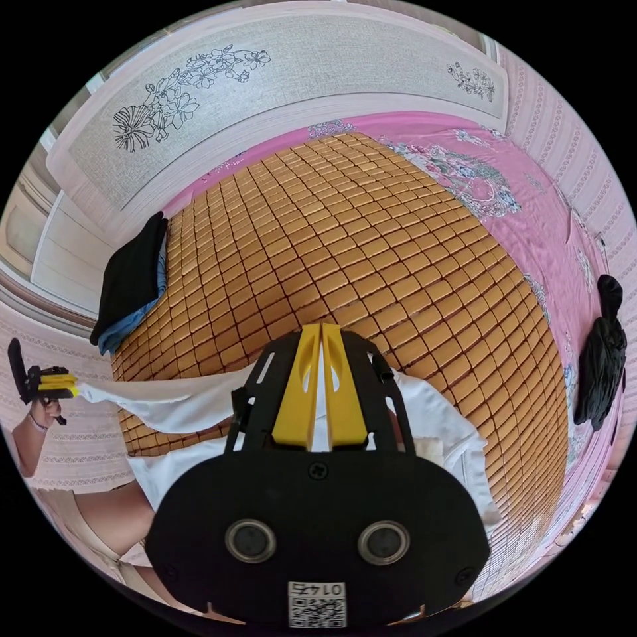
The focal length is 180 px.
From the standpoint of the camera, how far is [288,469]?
1.74 inches

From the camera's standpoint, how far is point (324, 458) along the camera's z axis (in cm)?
4.8

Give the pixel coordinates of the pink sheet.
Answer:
[531, 192]

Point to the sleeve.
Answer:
[172, 401]

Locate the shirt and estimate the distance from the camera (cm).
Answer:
(431,411), 18.2 cm

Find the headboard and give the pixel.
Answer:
(279, 73)

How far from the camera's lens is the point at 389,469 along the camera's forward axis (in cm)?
4.3

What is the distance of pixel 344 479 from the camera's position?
42 millimetres

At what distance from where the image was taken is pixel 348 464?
46 mm

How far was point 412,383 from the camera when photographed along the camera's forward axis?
0.190 m

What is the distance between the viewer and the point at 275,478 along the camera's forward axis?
0.137 ft
